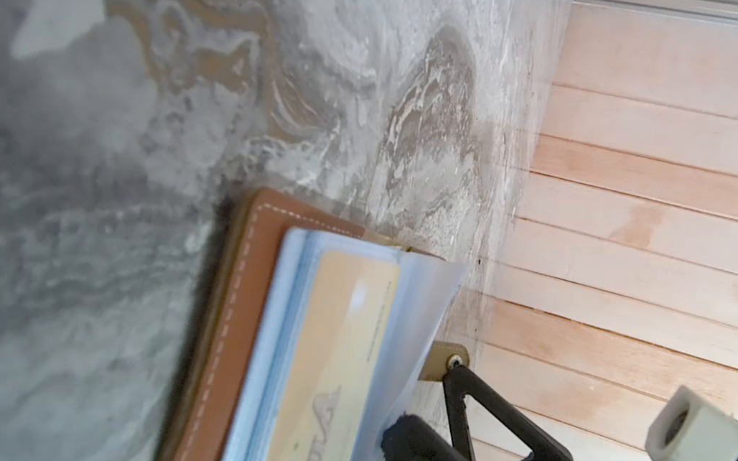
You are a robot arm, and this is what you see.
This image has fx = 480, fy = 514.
From where this photo was taken, how far away is the point at (92, 347)?
=> ~7.6 cm
Estimate the camera's range to the point at (619, 79).
=> ~67.4 cm
depth of the point at (581, 144) relative to the point at (87, 208), how much more
=> ~61.6 cm
Depth reading at the point at (245, 27)?
=> ~9.0 cm
